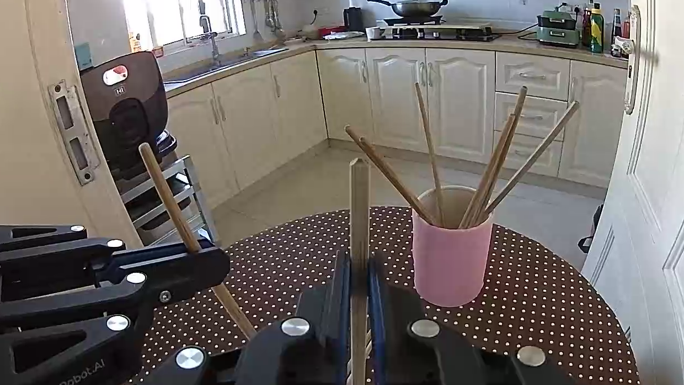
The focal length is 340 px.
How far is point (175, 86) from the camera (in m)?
1.461
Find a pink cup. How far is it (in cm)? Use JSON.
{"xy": [448, 257], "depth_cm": 30.3}
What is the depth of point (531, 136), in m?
1.617
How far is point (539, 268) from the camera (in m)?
0.358
